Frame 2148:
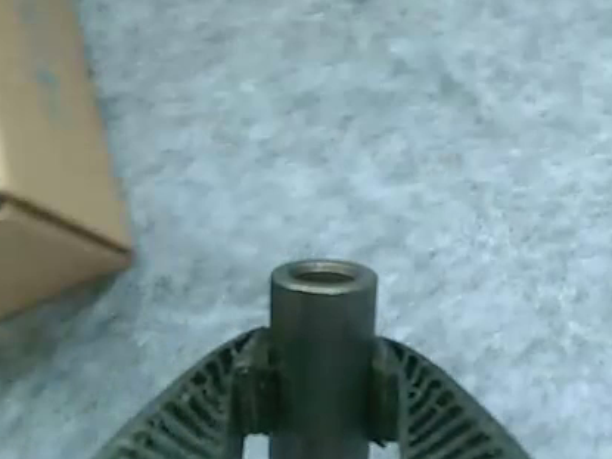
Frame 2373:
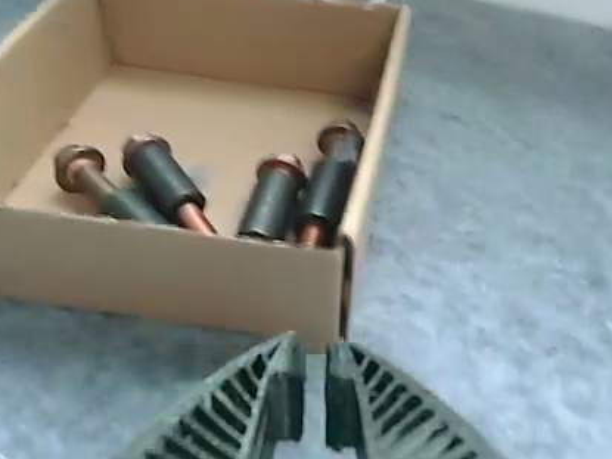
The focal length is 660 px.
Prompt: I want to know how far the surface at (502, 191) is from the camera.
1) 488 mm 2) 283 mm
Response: 2)

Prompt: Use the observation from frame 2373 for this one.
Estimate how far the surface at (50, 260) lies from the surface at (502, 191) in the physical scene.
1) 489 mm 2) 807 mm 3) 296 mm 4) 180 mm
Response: 4)

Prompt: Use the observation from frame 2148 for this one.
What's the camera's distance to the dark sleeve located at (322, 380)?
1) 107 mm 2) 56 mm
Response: 1)

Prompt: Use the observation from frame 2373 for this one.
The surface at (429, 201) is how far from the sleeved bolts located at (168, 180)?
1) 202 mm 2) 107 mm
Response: 2)

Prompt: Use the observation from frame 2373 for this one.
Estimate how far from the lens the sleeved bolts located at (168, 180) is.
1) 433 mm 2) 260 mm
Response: 2)

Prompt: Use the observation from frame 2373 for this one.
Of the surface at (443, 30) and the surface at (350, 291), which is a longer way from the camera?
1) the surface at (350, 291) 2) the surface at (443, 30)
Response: 2)

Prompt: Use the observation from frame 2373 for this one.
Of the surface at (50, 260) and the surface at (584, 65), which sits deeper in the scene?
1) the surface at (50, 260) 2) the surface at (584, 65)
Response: 2)

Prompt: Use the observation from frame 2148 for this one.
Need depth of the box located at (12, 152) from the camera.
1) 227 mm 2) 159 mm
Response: 2)

